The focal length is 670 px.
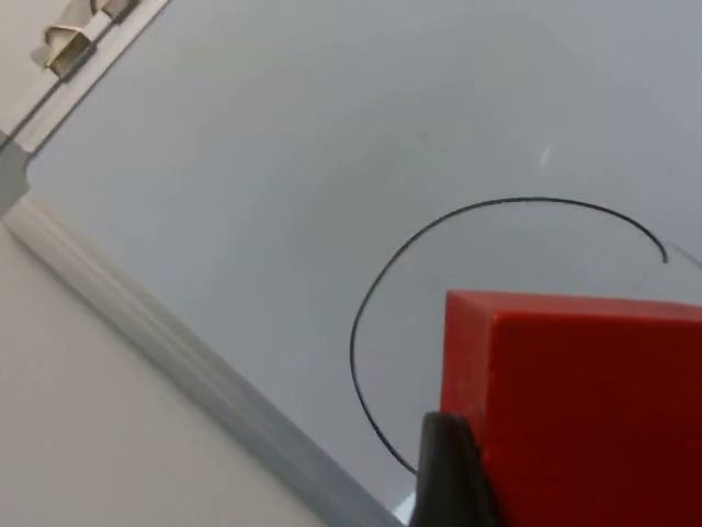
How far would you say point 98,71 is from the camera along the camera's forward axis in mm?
254

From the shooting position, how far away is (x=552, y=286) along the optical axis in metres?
0.238

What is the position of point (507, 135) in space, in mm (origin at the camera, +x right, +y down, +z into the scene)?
(57, -53, 243)

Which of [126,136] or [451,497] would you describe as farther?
[126,136]

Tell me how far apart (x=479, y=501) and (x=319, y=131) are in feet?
0.603

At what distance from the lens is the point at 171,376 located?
248 mm

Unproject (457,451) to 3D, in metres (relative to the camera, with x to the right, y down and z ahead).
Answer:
(0.016, 0.025, 0.100)

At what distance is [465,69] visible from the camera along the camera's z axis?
0.246 meters

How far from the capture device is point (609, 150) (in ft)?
0.789

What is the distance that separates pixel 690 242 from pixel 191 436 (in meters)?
0.191

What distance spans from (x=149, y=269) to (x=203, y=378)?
4.5 cm

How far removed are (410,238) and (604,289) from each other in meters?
0.070

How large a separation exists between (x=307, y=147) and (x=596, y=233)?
0.355 ft

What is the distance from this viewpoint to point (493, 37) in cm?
24.6

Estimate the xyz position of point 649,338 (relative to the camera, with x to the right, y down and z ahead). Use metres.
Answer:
(0.040, 0.008, 0.090)

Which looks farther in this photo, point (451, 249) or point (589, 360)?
point (451, 249)

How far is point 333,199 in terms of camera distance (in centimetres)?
24.5

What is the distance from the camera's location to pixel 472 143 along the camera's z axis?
0.799ft

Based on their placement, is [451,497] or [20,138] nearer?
[451,497]

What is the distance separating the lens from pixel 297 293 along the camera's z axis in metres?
0.244

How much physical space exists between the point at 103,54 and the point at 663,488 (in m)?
0.240
